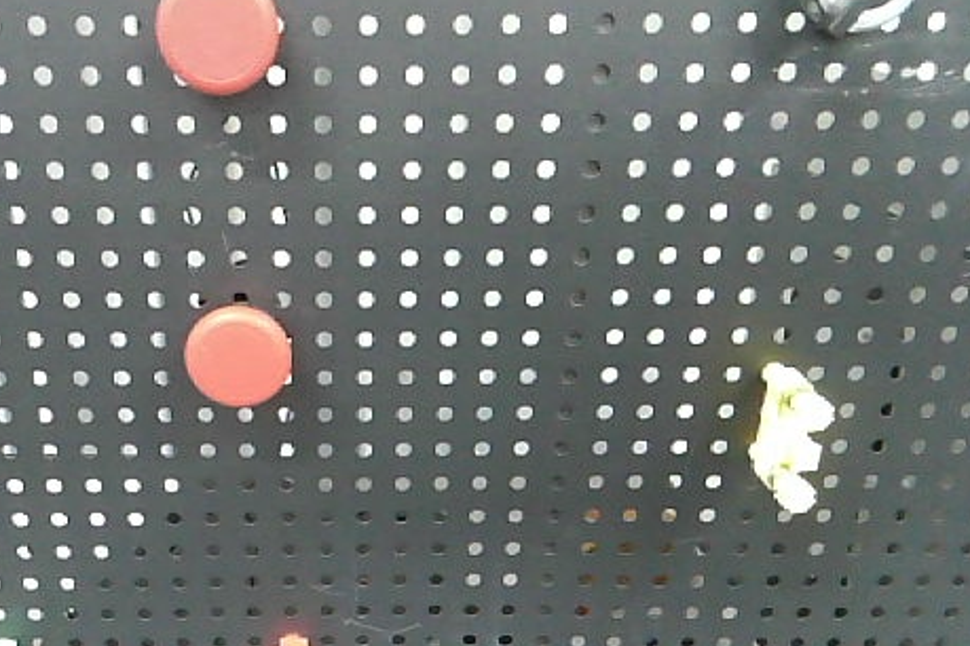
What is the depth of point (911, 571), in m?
0.446
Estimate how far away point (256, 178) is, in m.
0.371
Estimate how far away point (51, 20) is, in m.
0.349
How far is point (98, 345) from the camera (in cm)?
39.5
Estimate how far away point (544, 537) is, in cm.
43.6
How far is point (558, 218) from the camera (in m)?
0.377
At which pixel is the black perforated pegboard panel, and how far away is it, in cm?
(144, 452), 41.7 cm
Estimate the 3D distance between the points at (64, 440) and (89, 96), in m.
0.131
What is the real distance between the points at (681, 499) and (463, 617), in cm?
10.4
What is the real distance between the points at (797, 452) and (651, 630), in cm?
11.1
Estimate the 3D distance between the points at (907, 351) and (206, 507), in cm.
28.3
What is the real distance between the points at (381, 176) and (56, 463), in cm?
17.1
